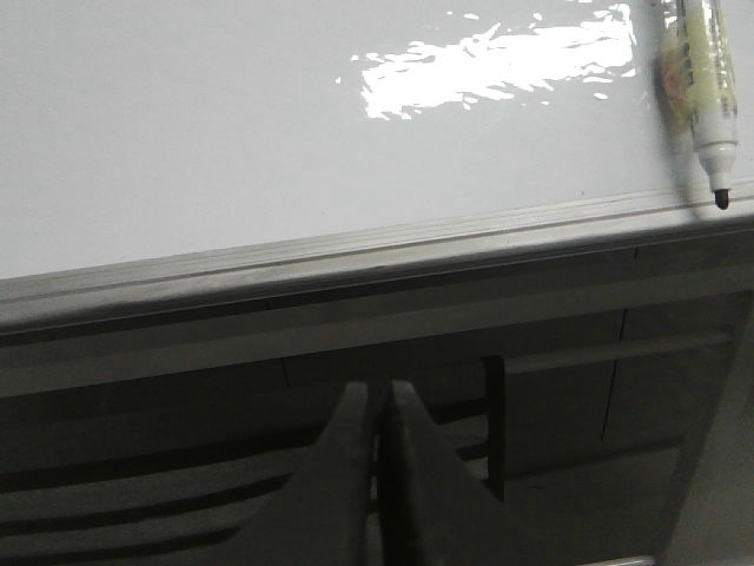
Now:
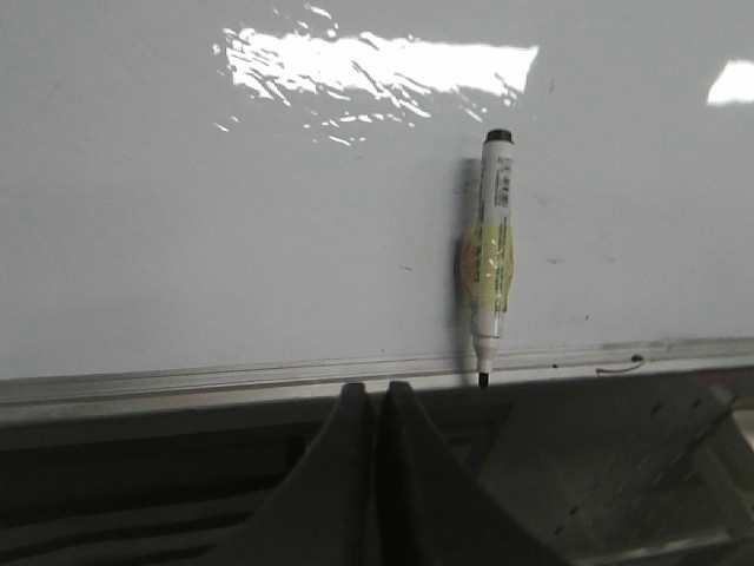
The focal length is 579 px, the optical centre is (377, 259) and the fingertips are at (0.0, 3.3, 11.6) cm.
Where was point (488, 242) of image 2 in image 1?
[697, 33]
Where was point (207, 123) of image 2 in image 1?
out of view
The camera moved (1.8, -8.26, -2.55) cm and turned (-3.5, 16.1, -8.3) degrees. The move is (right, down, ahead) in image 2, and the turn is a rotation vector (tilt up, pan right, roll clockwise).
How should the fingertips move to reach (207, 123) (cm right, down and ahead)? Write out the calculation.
Match in image 1: out of view, so can't triangulate
Depth ≈ 27.6 cm
Right of the camera = (x − centre x) × depth ÷ focal length = (207 − 377) × 27.6 ÷ 579 = -8.1 cm
Down from the camera = (y − centre y) × depth ÷ focal length = (123 − 259) × 27.6 ÷ 579 = -6.5 cm
From the fingertips = (right, down, depth) − fingertips = (-8.1, -6.5, 27.6) − (0.0, 3.3, 11.6) = (-8.1, -9.8, 16.0) cm
Between the fingers? no
